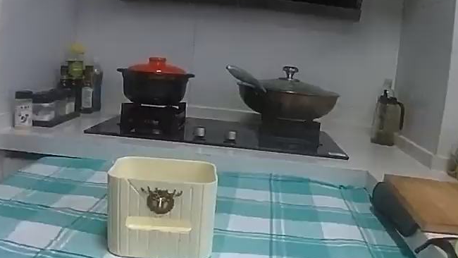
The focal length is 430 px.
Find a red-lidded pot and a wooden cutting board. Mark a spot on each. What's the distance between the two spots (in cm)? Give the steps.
Red-lidded pot: pixel (155, 81), depth ≈ 126.8 cm
Wooden cutting board: pixel (453, 209), depth ≈ 74.1 cm
Difference in the image plane ≈ 74.1 cm
Depth difference = 126.8 − 74.1 = 52.7 cm
Distance = √(difference in the image plane² + depth difference²) = √(74.1² + 52.7²) = 90.9 cm
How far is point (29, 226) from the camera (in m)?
0.672
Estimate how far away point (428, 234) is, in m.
0.654
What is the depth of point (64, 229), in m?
0.683
